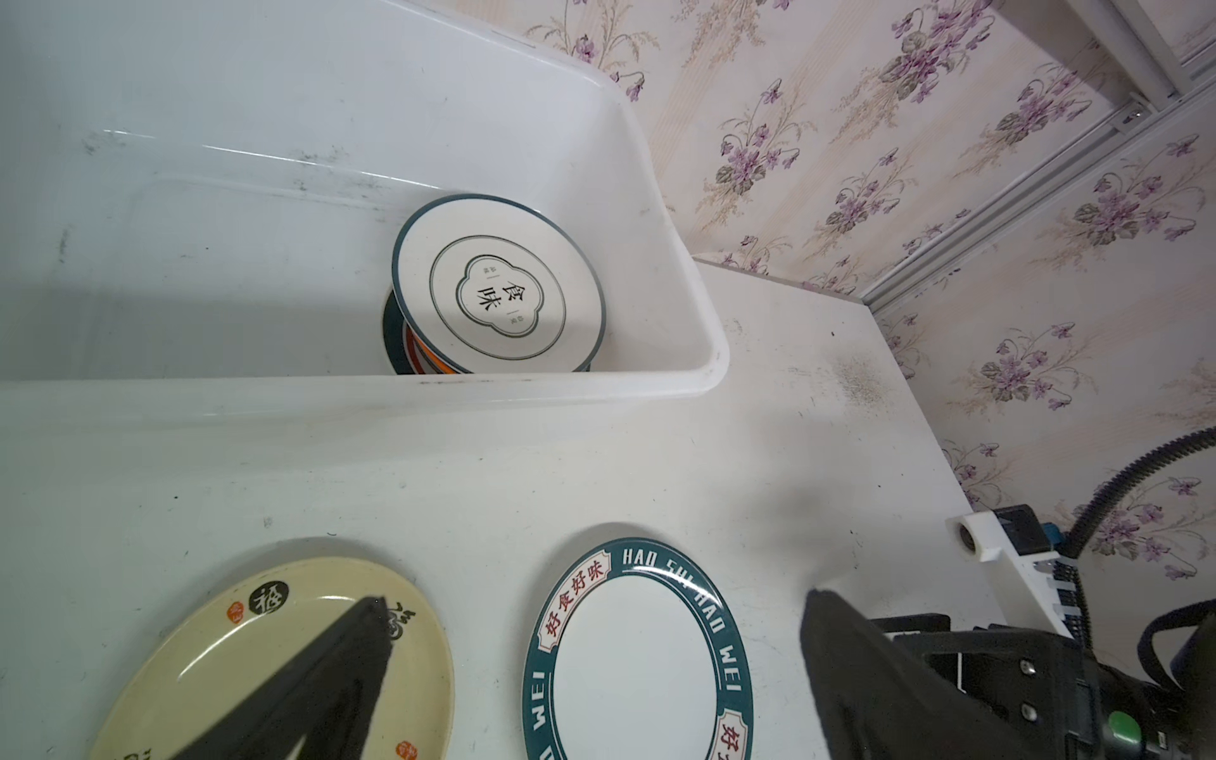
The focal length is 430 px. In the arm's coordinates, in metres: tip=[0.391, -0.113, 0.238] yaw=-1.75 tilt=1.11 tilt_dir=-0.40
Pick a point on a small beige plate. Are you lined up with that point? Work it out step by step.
Small beige plate: pixel (251, 629)
Where the gripper would land if lowered straight down: (455, 657)
Error right in the image ≈ -0.108 m
Error up in the image ≈ 0.010 m
Image right, in the arm's axes = (cos(yaw), sin(yaw)) = (cos(-1.75), sin(-1.75)) = (-0.178, -0.984)
Image up, in the arm's axes = (-sin(yaw), cos(yaw)) = (0.984, -0.178)
Move = error right × image right + error up × image up = -0.108 × (-0.178, -0.984) + 0.010 × (0.984, -0.178) = (0.029, 0.104) m
Target = tip + move = (0.391, -0.113) + (0.029, 0.104) = (0.420, -0.009) m
Length of the move = √(0.029² + 0.104²) = 0.108 m
Lined up (within 0.02 m)? 0.108 ≥ 0.02, so no
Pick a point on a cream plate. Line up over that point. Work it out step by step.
Cream plate: pixel (314, 603)
Where the gripper would land if lowered straight down: (455, 657)
Error right in the image ≈ -0.081 m
Error up in the image ≈ 0.023 m
Image right, in the arm's axes = (cos(yaw), sin(yaw)) = (cos(-1.75), sin(-1.75)) = (-0.178, -0.984)
Image up, in the arm's axes = (-sin(yaw), cos(yaw)) = (0.984, -0.178)
Move = error right × image right + error up × image up = -0.081 × (-0.178, -0.984) + 0.023 × (0.984, -0.178) = (0.037, 0.076) m
Target = tip + move = (0.391, -0.113) + (0.037, 0.076) = (0.428, -0.037) m
Length of the move = √(0.037² + 0.076²) = 0.085 m
Already lined up (within 0.02 m)? 0.085 ≥ 0.02, so no
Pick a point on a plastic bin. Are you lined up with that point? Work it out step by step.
Plastic bin: pixel (230, 140)
Where the gripper would land if lowered straight down: (455, 657)
Error right in the image ≈ -0.240 m
Error up in the image ≈ 0.324 m
Image right, in the arm's axes = (cos(yaw), sin(yaw)) = (cos(-1.75), sin(-1.75)) = (-0.178, -0.984)
Image up, in the arm's axes = (-sin(yaw), cos(yaw)) = (0.984, -0.178)
Move = error right × image right + error up × image up = -0.240 × (-0.178, -0.984) + 0.324 × (0.984, -0.178) = (0.362, 0.178) m
Target = tip + move = (0.391, -0.113) + (0.362, 0.178) = (0.753, 0.065) m
Length of the move = √(0.362² + 0.178²) = 0.403 m
Lined up (within 0.02 m)? 0.403 ≥ 0.02, so no
